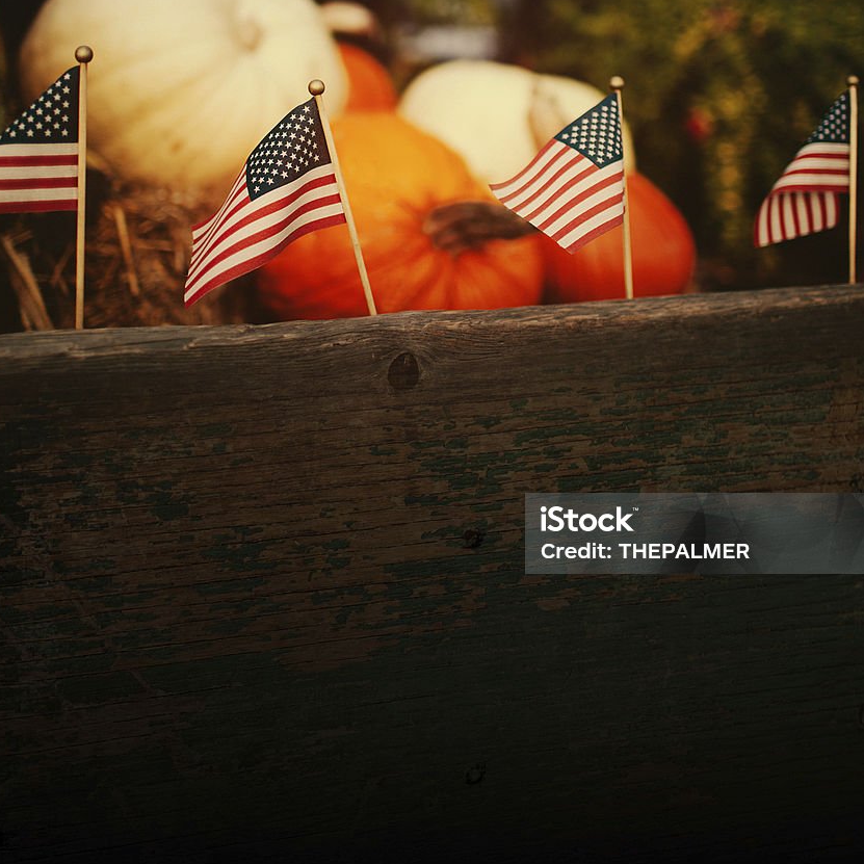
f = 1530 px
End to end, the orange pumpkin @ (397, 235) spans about 0.8 ft.
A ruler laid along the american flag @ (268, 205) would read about 0.5 ft.
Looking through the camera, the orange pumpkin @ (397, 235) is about 4.3 ft away.
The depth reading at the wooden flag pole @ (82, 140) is 3.6 ft.
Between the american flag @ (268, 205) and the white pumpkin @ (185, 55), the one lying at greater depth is the white pumpkin.
